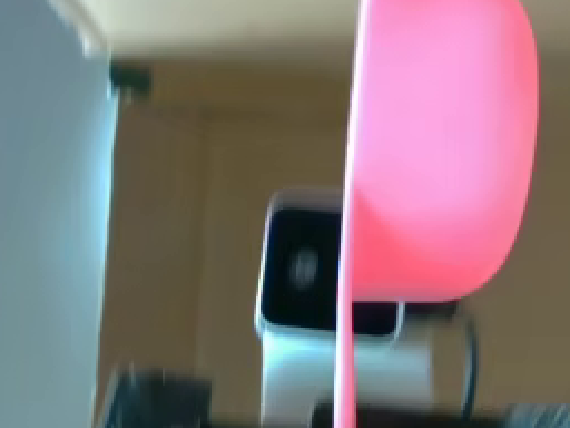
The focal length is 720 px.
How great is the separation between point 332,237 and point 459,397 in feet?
2.517

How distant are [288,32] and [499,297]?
44.5cm

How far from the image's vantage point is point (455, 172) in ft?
0.343

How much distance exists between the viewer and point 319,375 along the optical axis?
210 mm

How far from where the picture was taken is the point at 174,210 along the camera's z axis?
1.021m

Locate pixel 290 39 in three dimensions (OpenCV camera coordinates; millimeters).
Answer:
(10, -230, 963)

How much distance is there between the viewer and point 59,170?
2.438 metres

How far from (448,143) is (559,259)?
896mm

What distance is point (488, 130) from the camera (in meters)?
0.105

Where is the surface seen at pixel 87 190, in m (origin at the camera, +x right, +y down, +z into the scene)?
(-0.634, -0.074, 2.419)

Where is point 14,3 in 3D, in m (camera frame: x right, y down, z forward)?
(-0.900, -0.705, 2.522)

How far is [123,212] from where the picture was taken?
1032mm

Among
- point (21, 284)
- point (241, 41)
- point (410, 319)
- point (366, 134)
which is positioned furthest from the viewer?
point (21, 284)

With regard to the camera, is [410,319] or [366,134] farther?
[410,319]

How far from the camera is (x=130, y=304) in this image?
1.012m

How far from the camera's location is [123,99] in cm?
105.2

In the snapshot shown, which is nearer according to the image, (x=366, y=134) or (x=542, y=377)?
(x=366, y=134)

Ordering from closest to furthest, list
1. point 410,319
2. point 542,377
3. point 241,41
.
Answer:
point 410,319
point 542,377
point 241,41

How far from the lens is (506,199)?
0.107 meters

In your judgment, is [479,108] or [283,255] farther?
[283,255]

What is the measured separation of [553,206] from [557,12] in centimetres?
25.7

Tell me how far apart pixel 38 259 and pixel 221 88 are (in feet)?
5.184
